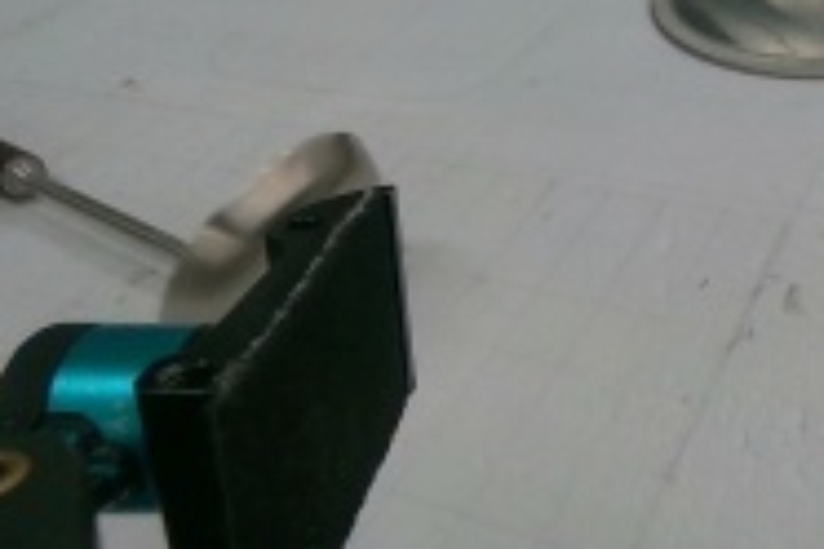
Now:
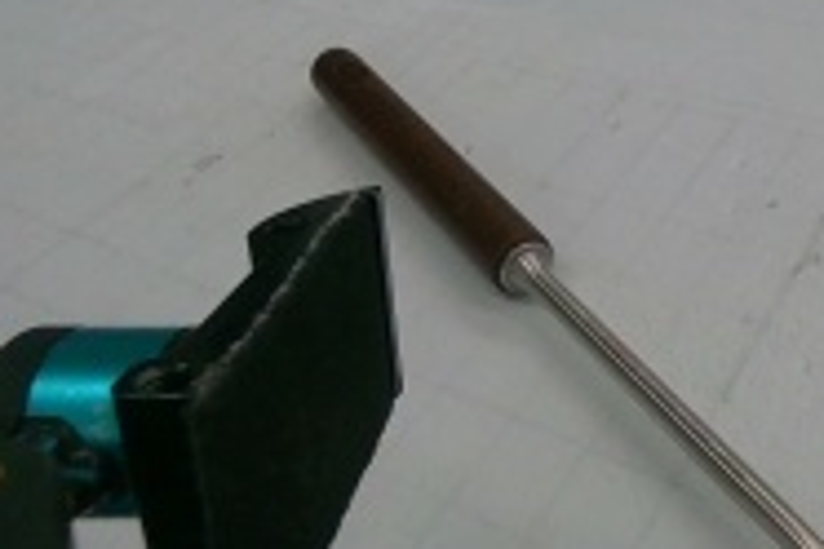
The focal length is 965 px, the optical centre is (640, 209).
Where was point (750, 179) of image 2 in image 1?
[681, 259]
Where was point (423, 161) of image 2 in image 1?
hidden
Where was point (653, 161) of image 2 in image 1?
[586, 247]
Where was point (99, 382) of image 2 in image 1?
on the gripper
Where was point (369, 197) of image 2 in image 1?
on the gripper
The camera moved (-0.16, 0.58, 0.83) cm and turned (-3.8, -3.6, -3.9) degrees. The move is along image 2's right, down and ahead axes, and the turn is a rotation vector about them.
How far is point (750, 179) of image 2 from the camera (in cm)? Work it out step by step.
Same point in image 1: (681, 259)
Lens distortion: small
Corrected for the turn = (681, 259) rotated by (3.8, 3.6, 3.9) degrees = (741, 200)
Shift in y = 200 - 179 = 21 px
Pixels from centre = 200 - 209 = -9 px
Depth = (focal length × move down - pixels from centre × move ahead) / shift = (965 × 0.58 - (-9) × 0.83) / 21 = (559.7 - (-7.47)) / 21 = 567.17 / 21 = 27.0 cm
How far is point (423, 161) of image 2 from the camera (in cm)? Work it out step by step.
Same point in image 1: hidden, so can't triangulate
Depth ≈ 26.1 cm
